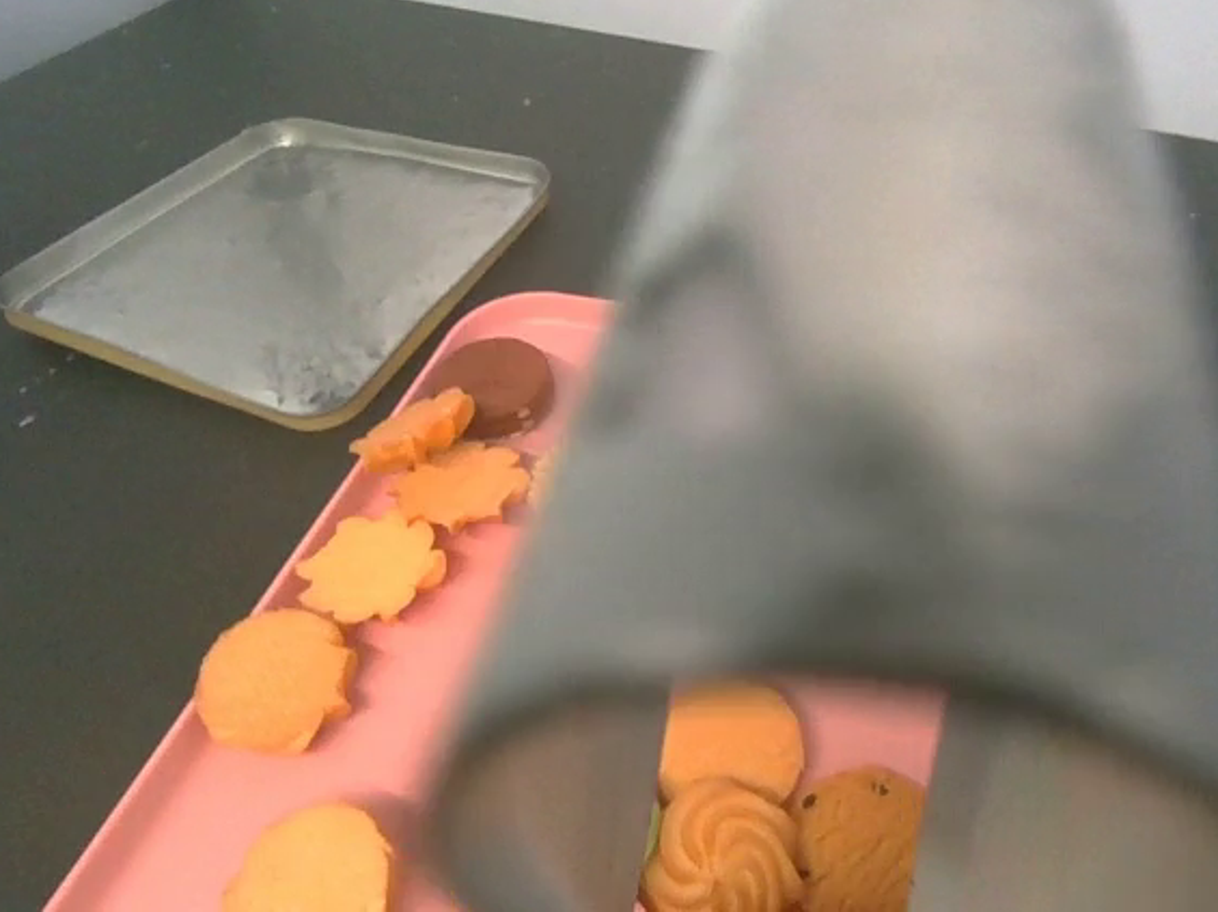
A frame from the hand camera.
Toward the orange cookie seen at <277, 669>, the pink tray seen at <162, 857> must move in the image in this vertical direction: up.
Moving the swirl cookie seen at <721, 867> over to the orange cookie seen at <277, 669> requires a horizontal shift in the frame to the left.
Which way the swirl cookie seen at <721, 867> moves to reach the pink tray seen at <162, 857>, left or right in the image: left.
Sliding the swirl cookie seen at <721, 867> over to the orange cookie seen at <277, 669> would move it in the image in this vertical direction: up.
